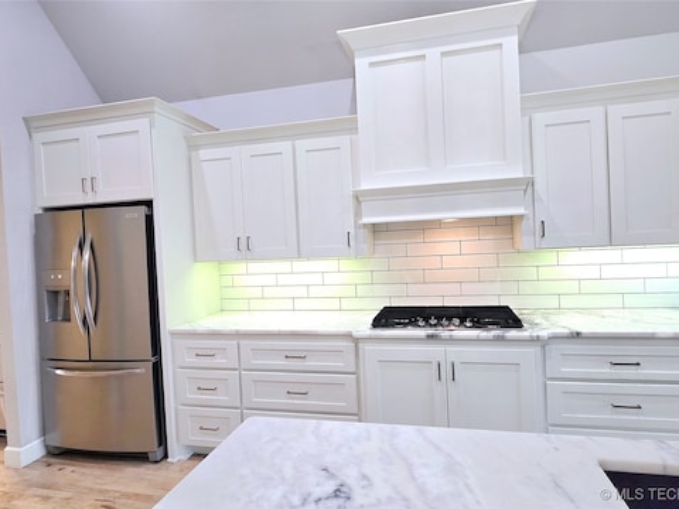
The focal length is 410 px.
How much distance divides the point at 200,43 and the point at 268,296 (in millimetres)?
1913

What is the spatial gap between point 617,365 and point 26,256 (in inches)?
146

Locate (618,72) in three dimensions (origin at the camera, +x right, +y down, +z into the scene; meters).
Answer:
(1.84, -1.19, 2.61)

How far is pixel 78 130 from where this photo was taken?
2.87 metres

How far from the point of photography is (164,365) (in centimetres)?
278

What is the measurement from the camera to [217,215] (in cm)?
298

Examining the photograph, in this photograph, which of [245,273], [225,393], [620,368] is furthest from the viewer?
[245,273]

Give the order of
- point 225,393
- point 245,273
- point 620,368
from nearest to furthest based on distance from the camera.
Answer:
point 620,368 < point 225,393 < point 245,273

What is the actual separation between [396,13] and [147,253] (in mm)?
2242

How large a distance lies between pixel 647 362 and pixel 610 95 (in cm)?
149

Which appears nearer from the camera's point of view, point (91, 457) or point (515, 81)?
point (515, 81)

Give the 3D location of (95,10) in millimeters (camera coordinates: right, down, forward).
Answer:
(-1696, -1705, 2999)

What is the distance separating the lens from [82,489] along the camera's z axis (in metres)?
2.52

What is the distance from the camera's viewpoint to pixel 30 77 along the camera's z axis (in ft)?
9.84

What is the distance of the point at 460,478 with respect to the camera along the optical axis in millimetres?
771

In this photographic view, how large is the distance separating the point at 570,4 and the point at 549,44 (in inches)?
10.0

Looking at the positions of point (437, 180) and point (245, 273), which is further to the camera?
point (245, 273)

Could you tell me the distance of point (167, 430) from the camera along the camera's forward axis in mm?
2781

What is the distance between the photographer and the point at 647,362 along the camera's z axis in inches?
80.9

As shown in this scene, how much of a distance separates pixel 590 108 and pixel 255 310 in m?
2.66

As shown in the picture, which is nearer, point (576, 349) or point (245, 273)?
point (576, 349)

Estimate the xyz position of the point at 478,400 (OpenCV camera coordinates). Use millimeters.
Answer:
(775, 811, 2246)

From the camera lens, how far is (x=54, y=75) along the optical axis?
125 inches
